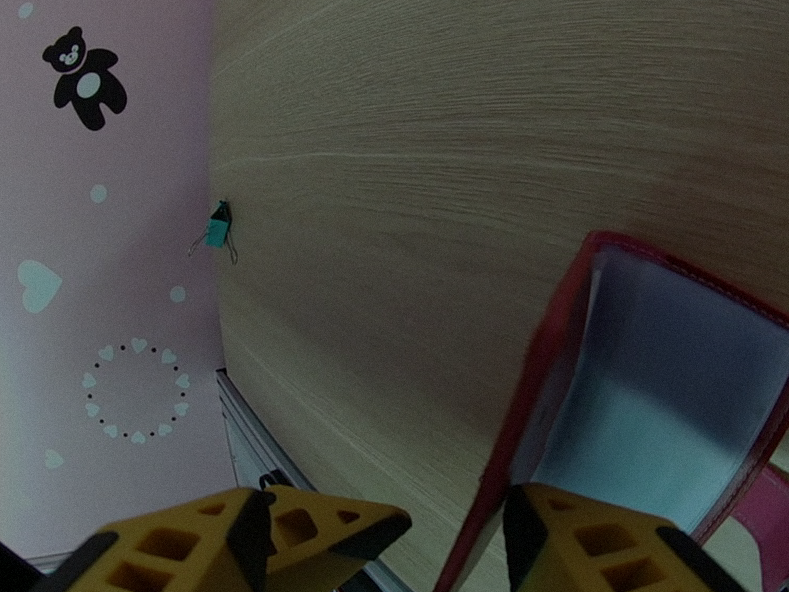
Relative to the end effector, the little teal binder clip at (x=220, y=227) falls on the left.
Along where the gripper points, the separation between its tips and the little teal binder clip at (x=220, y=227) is 342 mm.
